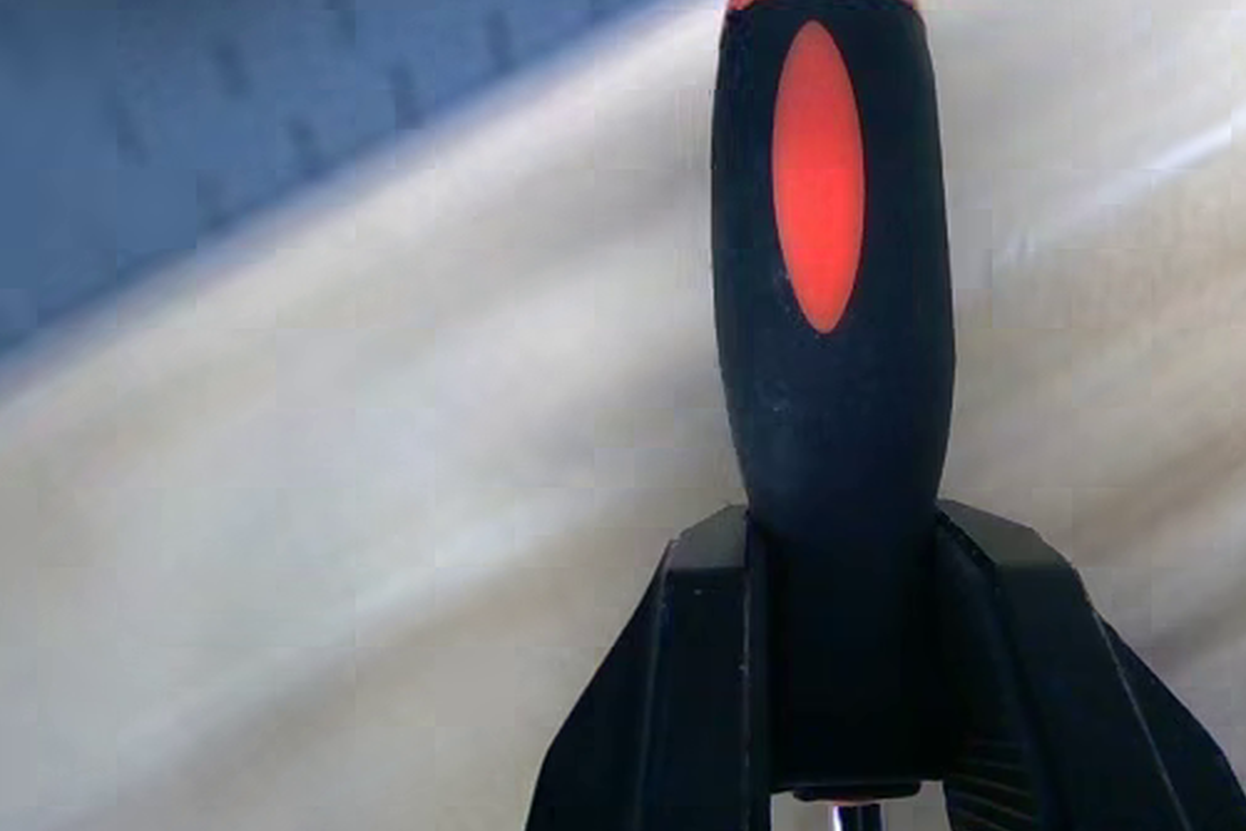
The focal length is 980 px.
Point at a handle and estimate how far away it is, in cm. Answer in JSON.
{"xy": [834, 292], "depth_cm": 8.4}
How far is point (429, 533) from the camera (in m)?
0.17
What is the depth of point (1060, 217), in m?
0.17
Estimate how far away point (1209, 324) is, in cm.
16.3
